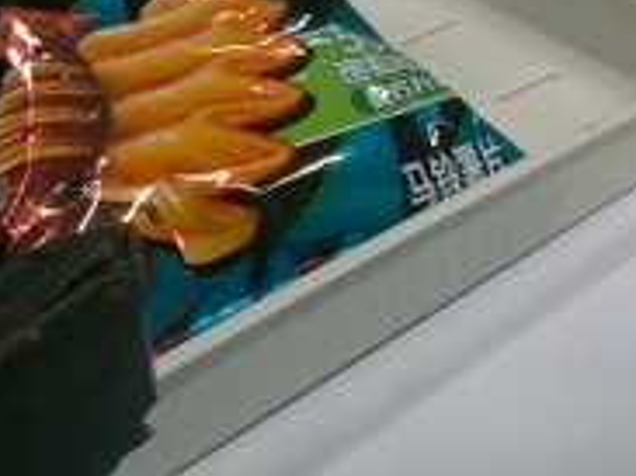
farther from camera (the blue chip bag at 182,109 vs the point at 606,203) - the point at 606,203
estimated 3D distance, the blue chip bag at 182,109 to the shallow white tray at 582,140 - 10.9 cm
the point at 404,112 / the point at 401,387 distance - 7.4 cm
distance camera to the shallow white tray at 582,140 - 20.8 cm
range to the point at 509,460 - 18.0 cm
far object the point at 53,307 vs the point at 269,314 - the point at 269,314
